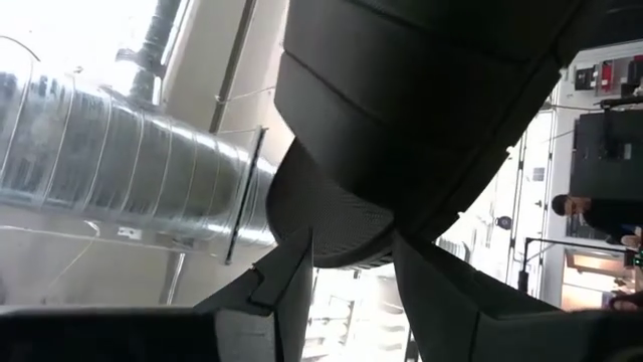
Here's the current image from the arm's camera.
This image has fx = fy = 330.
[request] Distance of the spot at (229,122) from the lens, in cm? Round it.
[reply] About 202 centimetres from the camera.
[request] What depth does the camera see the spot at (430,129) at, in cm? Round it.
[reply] Its depth is about 10 centimetres.
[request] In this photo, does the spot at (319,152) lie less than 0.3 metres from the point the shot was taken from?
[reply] yes
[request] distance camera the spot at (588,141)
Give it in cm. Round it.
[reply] Maybe 251 centimetres.
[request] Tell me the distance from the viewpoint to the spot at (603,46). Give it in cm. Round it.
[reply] 429 centimetres.
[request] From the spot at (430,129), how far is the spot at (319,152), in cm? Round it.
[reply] Straight line: 4 centimetres.
